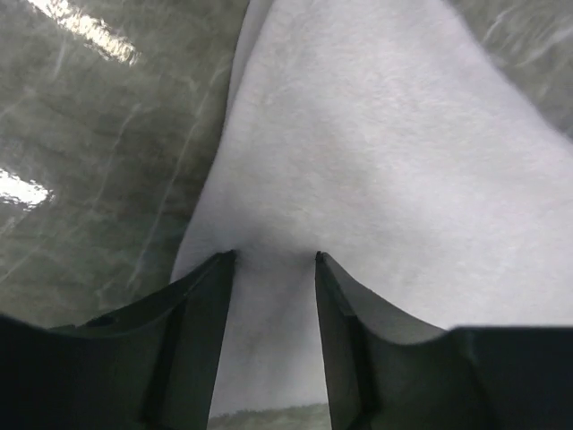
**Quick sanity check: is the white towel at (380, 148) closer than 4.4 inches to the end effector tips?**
Yes.

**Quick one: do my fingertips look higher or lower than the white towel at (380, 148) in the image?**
Lower.

